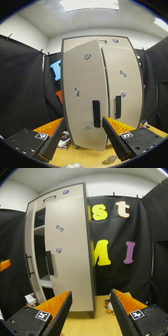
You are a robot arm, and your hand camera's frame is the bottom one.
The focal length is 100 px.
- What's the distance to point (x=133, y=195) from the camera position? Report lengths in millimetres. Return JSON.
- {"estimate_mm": 993}
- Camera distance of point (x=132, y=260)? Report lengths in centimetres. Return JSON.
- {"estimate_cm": 97.8}
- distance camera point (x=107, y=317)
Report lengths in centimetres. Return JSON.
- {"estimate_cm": 50.9}
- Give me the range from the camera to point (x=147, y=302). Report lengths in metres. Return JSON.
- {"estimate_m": 0.936}
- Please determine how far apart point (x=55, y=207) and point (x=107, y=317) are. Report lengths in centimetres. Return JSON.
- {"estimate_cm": 90.7}
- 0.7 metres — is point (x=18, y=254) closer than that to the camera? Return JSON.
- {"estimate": false}
